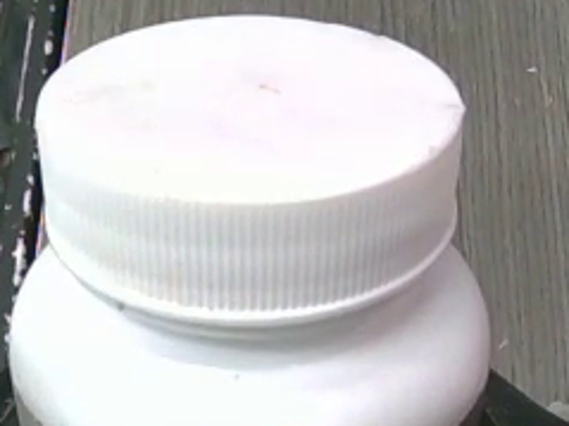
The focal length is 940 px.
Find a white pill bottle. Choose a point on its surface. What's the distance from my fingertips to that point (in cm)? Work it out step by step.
Where the fingertips would meet: pixel (252, 353), depth: about 14.9 cm
White pill bottle: pixel (248, 339), depth: about 8.2 cm
Ahead = object depth - fingertip depth = 8.2 - 14.9 = -6.7 cm
Right of the fingertips: about 0.1 cm
Down from the fingertips: about -0.9 cm
Straight-line distance = sqrt(ahead^2 + right^2 + down^2) = sqrt((-6.7)^2 + 0.1^2 + (-0.9)^2) = 6.8 cm
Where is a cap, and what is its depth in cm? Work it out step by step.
Location: (248, 170)
Edge pixels: (41, 170), (458, 170)
Span in the image = 458 - 41 = 417 px
Physical span: about 3.7 cm
Depth = focal length * physical span / span in the image = 940 * 3.7 / 417 = 8.3 cm
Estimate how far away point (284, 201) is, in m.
0.075
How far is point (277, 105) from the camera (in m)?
0.086
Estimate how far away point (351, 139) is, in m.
0.082
